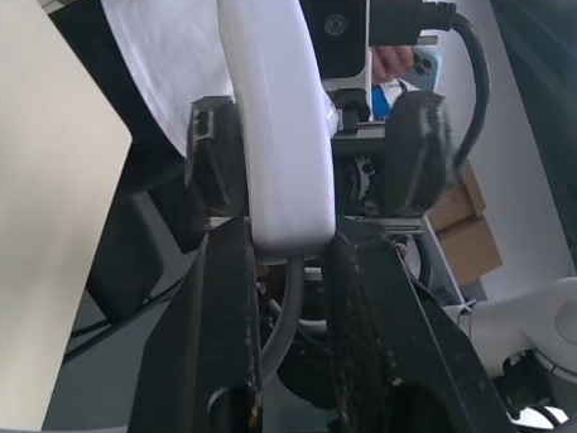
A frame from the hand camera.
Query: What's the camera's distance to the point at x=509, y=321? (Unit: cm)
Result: 34.2
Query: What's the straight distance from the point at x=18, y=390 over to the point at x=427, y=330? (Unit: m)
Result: 0.303
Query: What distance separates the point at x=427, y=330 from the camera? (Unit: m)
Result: 0.067
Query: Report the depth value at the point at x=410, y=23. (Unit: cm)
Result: 18.8
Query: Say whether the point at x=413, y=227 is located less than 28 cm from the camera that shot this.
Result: yes
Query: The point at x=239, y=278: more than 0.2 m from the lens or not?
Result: no
